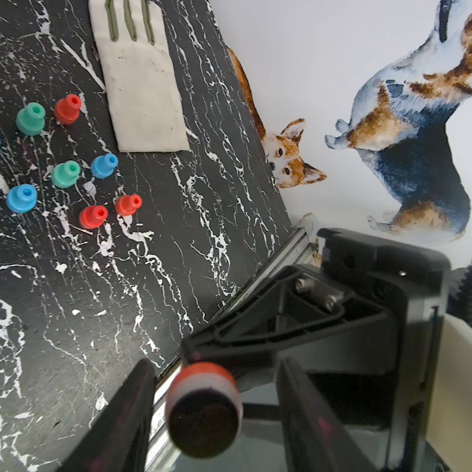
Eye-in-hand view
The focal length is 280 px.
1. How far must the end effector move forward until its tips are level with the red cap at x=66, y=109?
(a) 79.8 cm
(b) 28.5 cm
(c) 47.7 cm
(b) 28.5 cm
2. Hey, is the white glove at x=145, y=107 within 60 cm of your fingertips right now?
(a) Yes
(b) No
(a) Yes
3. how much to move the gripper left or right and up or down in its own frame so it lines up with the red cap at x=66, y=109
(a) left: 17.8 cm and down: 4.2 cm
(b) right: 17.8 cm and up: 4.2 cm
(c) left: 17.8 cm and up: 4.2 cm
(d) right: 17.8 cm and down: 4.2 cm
(c) left: 17.8 cm and up: 4.2 cm
